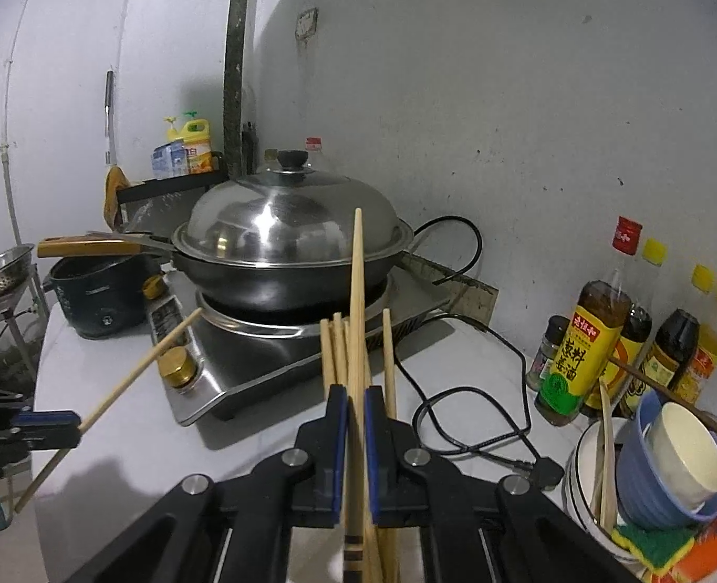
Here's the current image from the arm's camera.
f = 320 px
estimated depth of point (272, 473) = 7.0cm.
more remote of point (229, 82) and point (458, 121) = Point (229, 82).
distance between point (241, 358) and point (458, 121) = 48.0cm.
point (614, 186) camera depth = 31.0cm.
lens-to-point (464, 80) distance = 42.7cm.
